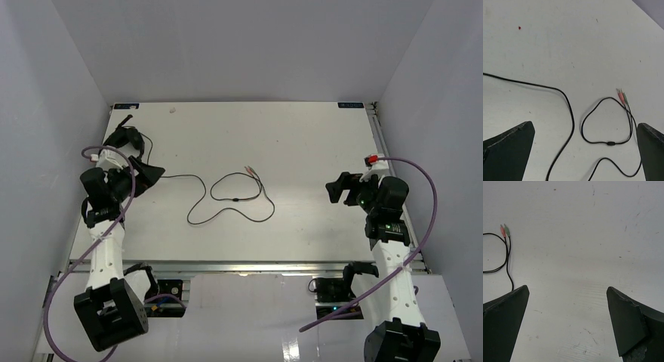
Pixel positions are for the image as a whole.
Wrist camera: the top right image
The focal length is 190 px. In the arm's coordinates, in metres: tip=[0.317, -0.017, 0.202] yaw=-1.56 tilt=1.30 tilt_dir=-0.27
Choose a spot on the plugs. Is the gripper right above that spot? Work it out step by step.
Plugs: at (622, 95)
Spot straight below the gripper: (499, 143)
Offset right in the picture: about 0.293 m
Offset up in the picture: about 0.147 m
Picture right, in the arm's axes = (cos(yaw), sin(yaw)) = (cos(-1.56), sin(-1.56)) = (0.011, -1.000)
Picture up, in the arm's axes = (-sin(yaw), cos(yaw)) = (1.000, 0.011)
Move = offset right * picture right + offset up * picture up = 0.293 * (0.011, -1.000) + 0.147 * (1.000, 0.011) = (0.150, -0.291) m
New position = tip + move = (0.317, -0.017) + (0.150, -0.291) = (0.467, -0.308) m
Length of the move = sqrt(0.150^2 + (-0.291)^2) = 0.327 m
Lined up (within 0.02 m)? 0.327 >= 0.02, so no
